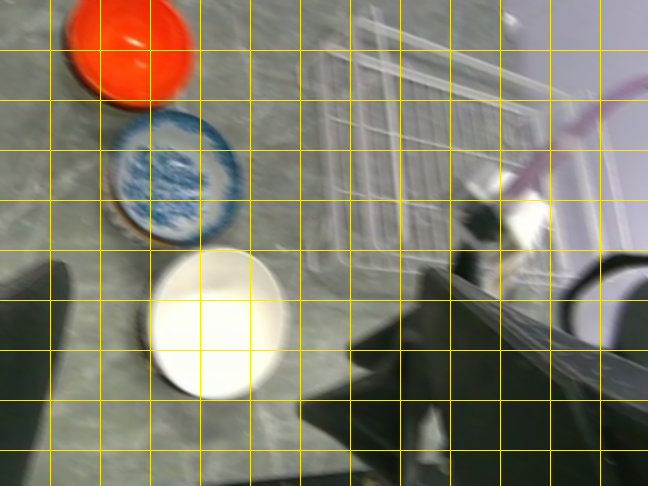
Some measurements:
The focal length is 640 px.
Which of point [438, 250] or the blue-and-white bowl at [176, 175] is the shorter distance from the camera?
The blue-and-white bowl at [176, 175].
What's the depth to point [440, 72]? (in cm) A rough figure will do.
About 93 cm.
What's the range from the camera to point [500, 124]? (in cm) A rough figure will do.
About 99 cm.
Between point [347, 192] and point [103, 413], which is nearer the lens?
Point [103, 413].
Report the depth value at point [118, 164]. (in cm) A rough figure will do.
About 52 cm.
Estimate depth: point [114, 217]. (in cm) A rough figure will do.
About 53 cm.
